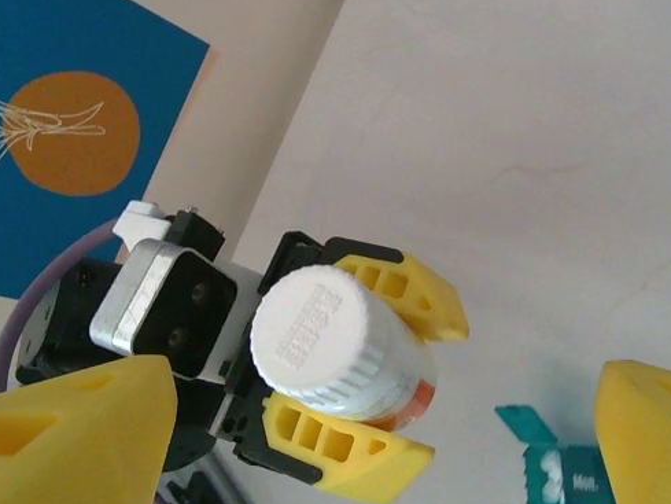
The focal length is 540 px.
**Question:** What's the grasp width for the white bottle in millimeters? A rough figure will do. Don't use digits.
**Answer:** Forty millimetres.

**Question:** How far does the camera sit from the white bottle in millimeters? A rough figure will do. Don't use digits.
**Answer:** One hundred fifty-nine millimetres.

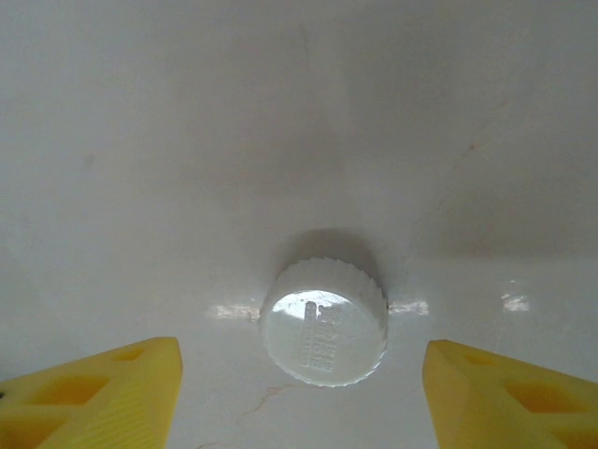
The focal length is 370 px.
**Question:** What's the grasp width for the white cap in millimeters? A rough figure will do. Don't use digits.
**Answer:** Forty millimetres.

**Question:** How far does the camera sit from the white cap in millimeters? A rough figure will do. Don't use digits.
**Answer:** One hundred twelve millimetres.

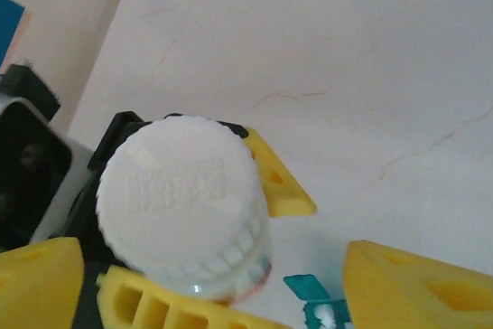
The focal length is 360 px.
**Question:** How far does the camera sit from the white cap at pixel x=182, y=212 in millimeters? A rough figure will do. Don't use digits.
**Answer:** Eighty-three millimetres.

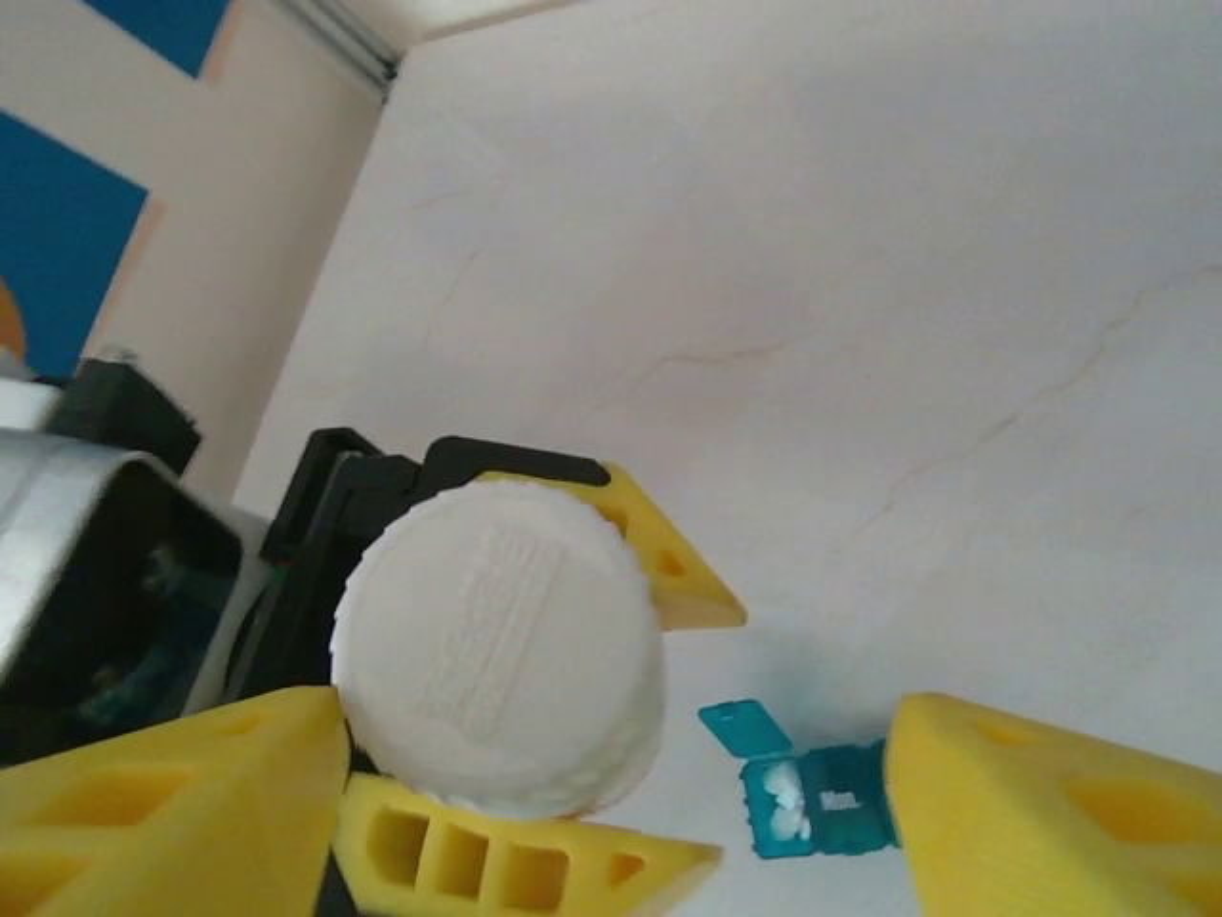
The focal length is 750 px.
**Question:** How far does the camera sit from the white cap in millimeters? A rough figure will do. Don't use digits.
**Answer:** Eighty-nine millimetres.

